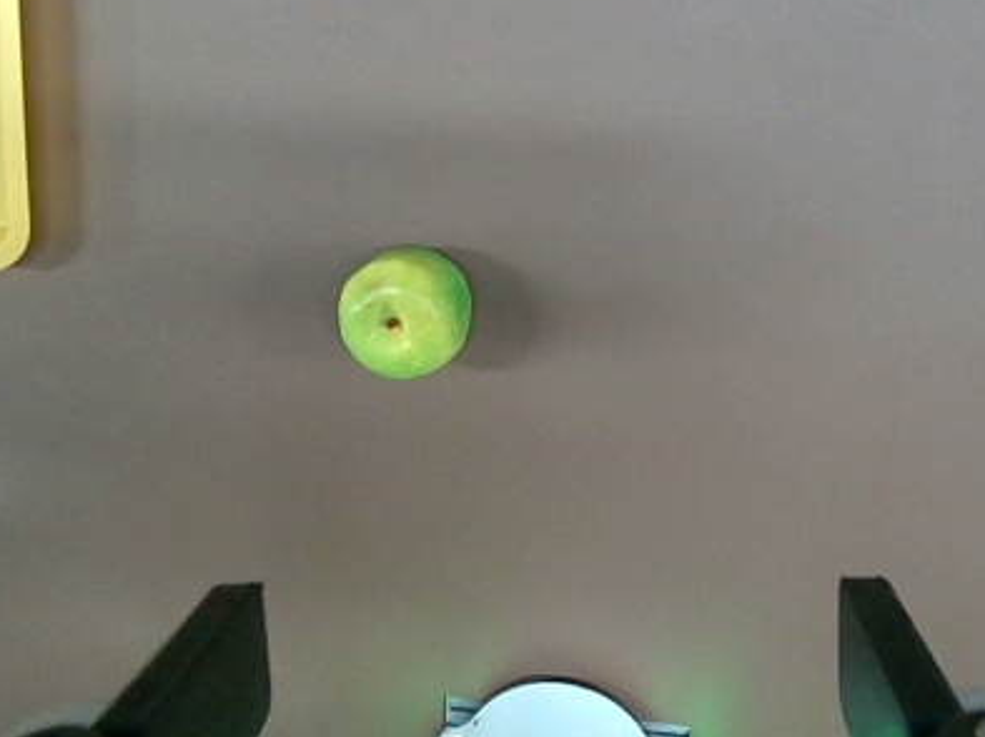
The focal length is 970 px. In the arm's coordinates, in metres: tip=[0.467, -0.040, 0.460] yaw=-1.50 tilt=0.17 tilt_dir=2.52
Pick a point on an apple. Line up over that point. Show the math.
Apple: pixel (407, 302)
Going straight down, the gripper lands at: (674, 156)
Error right in the image: about -0.157 m
Error up in the image: about -0.078 m
Image right, in the arm's axes = (cos(yaw), sin(yaw)) = (cos(-1.50), sin(-1.50)) = (0.071, -0.997)
Image up, in the arm's axes = (-sin(yaw), cos(yaw)) = (0.997, 0.071)
Move = error right * image right + error up * image up = -0.157 * (0.071, -0.997) + (-0.078) * (0.997, 0.071) = (-0.089, 0.151) m
New position = tip + move = (0.467, -0.040) + (-0.089, 0.151) = (0.378, 0.111) m
Length of the move = sqrt((-0.089)^2 + 0.151^2) = 0.175 m
Lined up before moving (within 0.02 m)? 0.175 >= 0.02, so no
